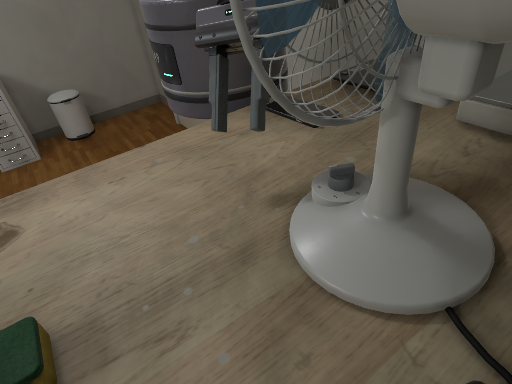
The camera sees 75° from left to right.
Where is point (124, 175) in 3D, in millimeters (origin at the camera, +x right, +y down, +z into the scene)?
(-220, -28, 553)

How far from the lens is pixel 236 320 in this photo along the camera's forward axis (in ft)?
1.023

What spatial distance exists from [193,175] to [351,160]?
0.248 metres

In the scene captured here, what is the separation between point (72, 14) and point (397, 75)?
323.0 centimetres

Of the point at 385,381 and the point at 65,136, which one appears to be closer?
the point at 385,381

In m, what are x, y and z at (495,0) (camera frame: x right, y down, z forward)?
(0.121, -0.096, 0.167)

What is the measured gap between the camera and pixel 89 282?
0.371m

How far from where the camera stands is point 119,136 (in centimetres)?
284.7

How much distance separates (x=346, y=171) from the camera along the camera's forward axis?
38.7cm

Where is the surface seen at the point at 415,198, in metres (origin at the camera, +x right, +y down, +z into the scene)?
(0.179, 0.007, 0.371)

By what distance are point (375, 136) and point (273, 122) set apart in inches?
7.71

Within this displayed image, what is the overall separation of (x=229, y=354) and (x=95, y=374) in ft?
0.383

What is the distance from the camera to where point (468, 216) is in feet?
1.178

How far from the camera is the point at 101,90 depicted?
121.08 inches

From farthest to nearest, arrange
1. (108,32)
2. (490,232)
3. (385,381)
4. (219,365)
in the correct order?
(108,32) > (490,232) > (219,365) > (385,381)

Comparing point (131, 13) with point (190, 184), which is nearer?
point (190, 184)

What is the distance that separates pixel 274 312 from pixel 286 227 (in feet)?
0.387

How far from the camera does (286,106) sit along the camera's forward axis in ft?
0.851

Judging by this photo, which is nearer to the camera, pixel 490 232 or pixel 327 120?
pixel 327 120

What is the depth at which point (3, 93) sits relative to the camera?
7.758 feet

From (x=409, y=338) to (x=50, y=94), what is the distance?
3352mm

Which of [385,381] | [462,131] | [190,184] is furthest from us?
[462,131]

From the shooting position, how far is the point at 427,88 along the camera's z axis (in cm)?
24.2
